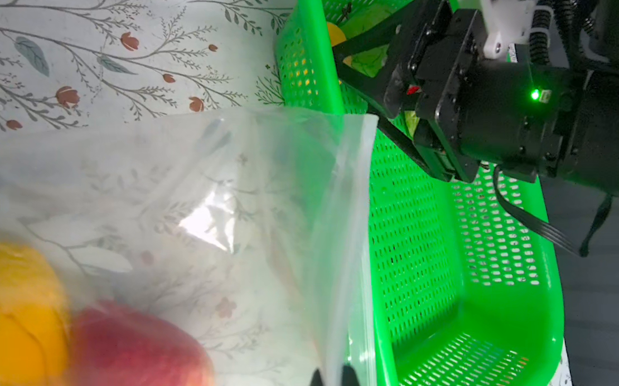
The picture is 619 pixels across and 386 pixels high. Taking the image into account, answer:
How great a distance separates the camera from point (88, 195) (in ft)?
0.743

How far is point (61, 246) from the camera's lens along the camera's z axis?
214 mm

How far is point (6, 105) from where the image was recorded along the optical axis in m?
0.213

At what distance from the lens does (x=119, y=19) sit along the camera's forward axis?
252 millimetres

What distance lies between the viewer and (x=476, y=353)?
362 millimetres

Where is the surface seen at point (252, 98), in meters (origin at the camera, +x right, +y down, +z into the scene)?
(-0.044, -0.072, 0.304)

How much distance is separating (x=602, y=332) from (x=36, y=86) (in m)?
0.768

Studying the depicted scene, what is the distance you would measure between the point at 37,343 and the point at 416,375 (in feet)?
0.938

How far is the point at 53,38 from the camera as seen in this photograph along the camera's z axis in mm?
229

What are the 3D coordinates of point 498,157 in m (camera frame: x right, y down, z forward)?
(0.107, -0.019, 0.204)

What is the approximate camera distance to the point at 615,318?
0.569 metres

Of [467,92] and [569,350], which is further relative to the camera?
[569,350]

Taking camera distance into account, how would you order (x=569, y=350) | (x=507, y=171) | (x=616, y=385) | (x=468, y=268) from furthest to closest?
(x=569, y=350), (x=616, y=385), (x=468, y=268), (x=507, y=171)

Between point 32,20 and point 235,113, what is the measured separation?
12.9 centimetres

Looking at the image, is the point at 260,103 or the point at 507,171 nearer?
the point at 507,171

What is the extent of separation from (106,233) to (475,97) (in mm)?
225

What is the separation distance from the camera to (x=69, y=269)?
8.45 inches

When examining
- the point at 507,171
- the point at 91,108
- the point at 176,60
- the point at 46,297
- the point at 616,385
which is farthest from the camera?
the point at 616,385

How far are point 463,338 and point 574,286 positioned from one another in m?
0.364

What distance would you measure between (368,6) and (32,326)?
315mm

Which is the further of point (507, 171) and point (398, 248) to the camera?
point (398, 248)

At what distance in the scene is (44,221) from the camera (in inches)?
8.37

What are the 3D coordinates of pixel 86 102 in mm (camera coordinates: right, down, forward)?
(-135, -52, 236)
